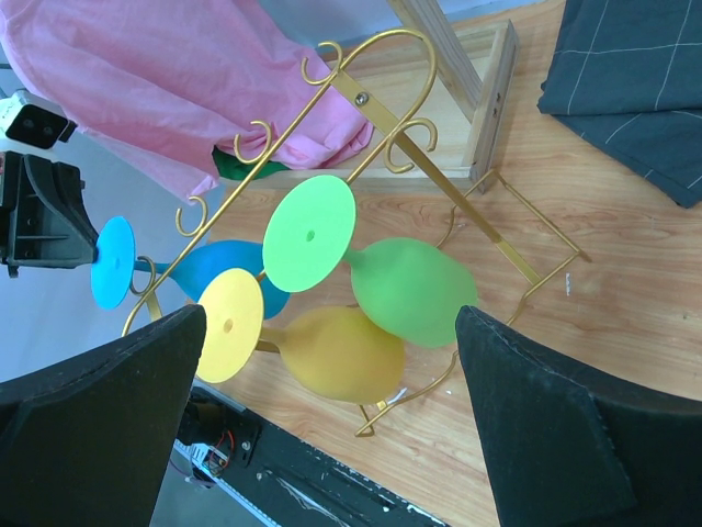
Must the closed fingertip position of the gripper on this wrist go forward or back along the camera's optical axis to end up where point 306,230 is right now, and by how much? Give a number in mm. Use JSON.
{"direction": "forward", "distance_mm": 115}

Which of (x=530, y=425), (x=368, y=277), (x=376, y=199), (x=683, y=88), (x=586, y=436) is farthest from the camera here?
(x=376, y=199)

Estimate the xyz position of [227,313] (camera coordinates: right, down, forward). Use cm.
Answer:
(-8.0, 3.5, 28.3)

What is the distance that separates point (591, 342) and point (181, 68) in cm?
67.1

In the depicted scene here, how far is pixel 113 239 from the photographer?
349mm

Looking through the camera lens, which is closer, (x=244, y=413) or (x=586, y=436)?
(x=586, y=436)

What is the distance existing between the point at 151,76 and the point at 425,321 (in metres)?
0.553

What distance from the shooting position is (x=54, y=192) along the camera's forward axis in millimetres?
383

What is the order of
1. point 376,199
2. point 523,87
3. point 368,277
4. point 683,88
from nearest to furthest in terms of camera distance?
point 368,277
point 683,88
point 523,87
point 376,199

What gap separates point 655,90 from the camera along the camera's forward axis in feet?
1.487

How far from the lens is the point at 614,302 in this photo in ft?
1.459

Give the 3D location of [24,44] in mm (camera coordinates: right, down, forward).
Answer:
(-374, -250, 490)

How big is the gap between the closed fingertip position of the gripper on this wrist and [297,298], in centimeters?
57.5

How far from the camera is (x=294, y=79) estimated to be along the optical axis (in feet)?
2.663

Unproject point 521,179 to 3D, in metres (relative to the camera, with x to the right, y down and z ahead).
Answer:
(0.224, -0.104, 0.548)

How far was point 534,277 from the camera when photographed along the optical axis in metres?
0.494

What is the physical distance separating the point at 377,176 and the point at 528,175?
206 millimetres

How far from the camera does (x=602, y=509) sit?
0.070 m

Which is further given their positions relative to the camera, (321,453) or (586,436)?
(321,453)

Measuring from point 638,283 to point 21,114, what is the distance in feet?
2.037

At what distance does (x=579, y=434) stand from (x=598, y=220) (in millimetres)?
480

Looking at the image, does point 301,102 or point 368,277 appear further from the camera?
point 301,102

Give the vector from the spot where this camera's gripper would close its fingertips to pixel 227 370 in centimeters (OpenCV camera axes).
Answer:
(-6.7, 4.8, 11.3)

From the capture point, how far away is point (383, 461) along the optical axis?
541mm

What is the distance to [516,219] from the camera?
0.536 meters

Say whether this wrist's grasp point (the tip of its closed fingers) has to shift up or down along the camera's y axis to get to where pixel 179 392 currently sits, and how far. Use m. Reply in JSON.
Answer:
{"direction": "down", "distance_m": 0.020}

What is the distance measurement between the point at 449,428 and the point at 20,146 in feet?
1.774
